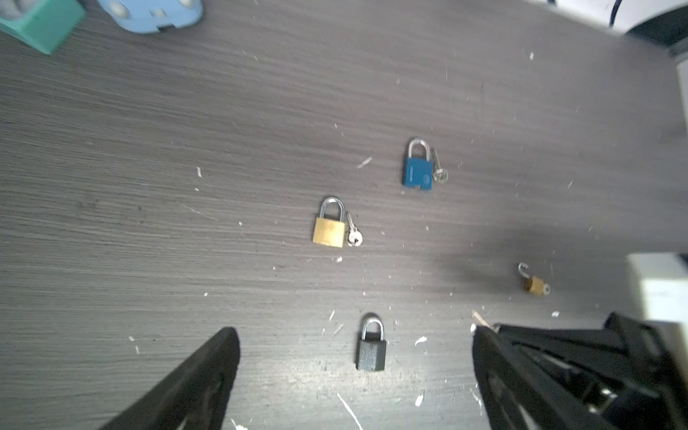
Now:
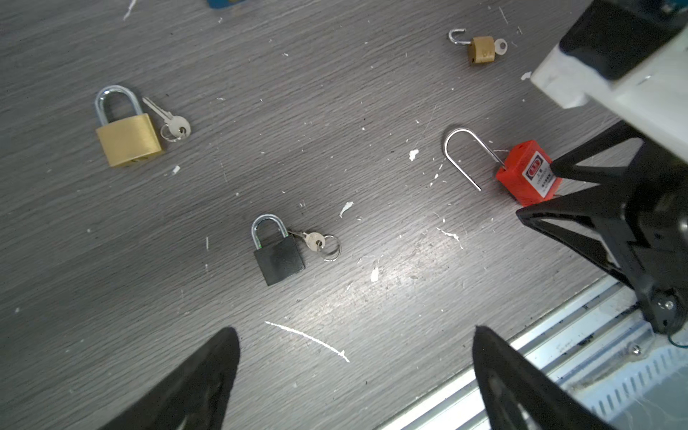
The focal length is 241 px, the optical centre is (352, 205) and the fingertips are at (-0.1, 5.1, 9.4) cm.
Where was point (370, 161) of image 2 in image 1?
[447, 317]
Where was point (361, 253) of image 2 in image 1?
[417, 378]
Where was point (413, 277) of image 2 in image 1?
[442, 418]
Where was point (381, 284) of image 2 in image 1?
[419, 410]
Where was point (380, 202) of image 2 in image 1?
[442, 348]
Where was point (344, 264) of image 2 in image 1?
[403, 380]
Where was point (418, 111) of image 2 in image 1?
[486, 301]
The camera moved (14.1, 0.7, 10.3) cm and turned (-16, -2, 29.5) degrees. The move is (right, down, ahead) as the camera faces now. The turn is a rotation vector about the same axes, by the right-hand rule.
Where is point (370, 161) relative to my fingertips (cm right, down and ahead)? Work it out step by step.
Match in image 1: (447, 317)
Lens distortion: small
Corrected for the turn = (447, 317) rotated by (16, 2, -29.5) degrees = (476, 188)
Disparity in x = 476 - 370 = 106 px
Pixels from centre = 476 - 352 = 124 px
Depth = (focal length * move right - pixels from centre * move ahead) / disparity = (241 * 14.1 - 124 * 10.3) / 106 = (3398.1 - 1277.2) / 106 = 2120.9 / 106 = 20.0 cm
Right of the camera ~ 1.4 cm
Down from the camera ~ -3.4 cm
Offset = (right, down, depth) - fingertips = (1.4, -3.4, 20.0) - (-0.1, 5.1, 9.4) = (1.5, -8.5, 10.6) cm
Would the fingertips close on that exact spot? no
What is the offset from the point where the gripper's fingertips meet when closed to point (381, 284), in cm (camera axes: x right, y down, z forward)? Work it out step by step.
Match in image 1: (419, 410)
Lens distortion: small
Corrected for the turn = (419, 410) rotated by (16, 2, -29.5) degrees = (482, 268)
Disparity in x = 482 - 381 = 101 px
Pixels from centre = 482 - 352 = 130 px
Depth = (focal length * move right - pixels from centre * move ahead) / disparity = (241 * 14.1 - 130 * 10.3) / 101 = (3398.1 - 1339) / 101 = 2059.1 / 101 = 20.4 cm
Right of the camera ~ 2.4 cm
Down from the camera ~ 6.3 cm
Offset = (right, down, depth) - fingertips = (2.4, 6.3, 20.4) - (-0.1, 5.1, 9.4) = (2.5, 1.2, 11.0) cm
Would the fingertips close on that exact spot? no
